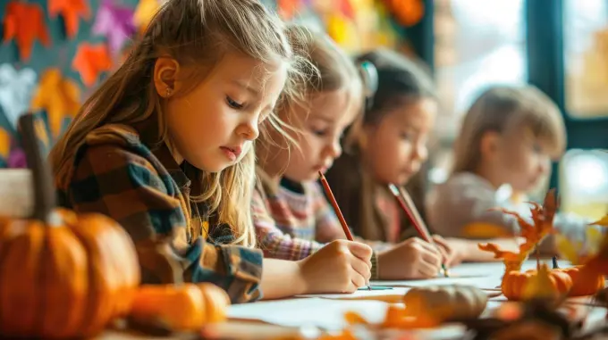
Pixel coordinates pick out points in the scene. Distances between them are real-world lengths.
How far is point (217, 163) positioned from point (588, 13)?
2018 millimetres

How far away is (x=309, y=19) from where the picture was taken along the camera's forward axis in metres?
2.69

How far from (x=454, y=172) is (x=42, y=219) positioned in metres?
1.73

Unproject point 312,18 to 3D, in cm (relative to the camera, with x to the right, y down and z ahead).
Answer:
(3, -55, 271)

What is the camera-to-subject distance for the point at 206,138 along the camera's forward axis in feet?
3.49

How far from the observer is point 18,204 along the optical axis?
0.98m

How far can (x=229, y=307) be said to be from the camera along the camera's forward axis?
2.90 feet

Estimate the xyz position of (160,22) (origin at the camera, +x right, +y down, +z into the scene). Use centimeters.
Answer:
(-21, -22, 111)

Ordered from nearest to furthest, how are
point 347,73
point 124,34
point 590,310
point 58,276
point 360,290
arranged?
point 58,276 < point 590,310 < point 360,290 < point 347,73 < point 124,34

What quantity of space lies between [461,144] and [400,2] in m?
1.03

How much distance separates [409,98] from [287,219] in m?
0.59

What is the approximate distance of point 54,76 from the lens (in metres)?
1.99

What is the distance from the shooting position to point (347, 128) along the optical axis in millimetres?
1919

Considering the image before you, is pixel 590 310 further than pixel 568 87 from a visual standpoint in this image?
No

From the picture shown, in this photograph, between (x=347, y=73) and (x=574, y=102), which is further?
(x=574, y=102)

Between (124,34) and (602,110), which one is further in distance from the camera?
(602,110)

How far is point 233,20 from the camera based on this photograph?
3.54 ft

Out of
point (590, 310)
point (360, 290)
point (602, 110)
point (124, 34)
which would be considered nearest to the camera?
point (590, 310)

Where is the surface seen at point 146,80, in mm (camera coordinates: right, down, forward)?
(-233, -132, 1115)

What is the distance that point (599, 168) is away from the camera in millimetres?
2658

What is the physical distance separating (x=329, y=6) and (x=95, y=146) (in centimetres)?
199

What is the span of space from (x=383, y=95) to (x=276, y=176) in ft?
1.79

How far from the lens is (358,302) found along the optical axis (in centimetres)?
94
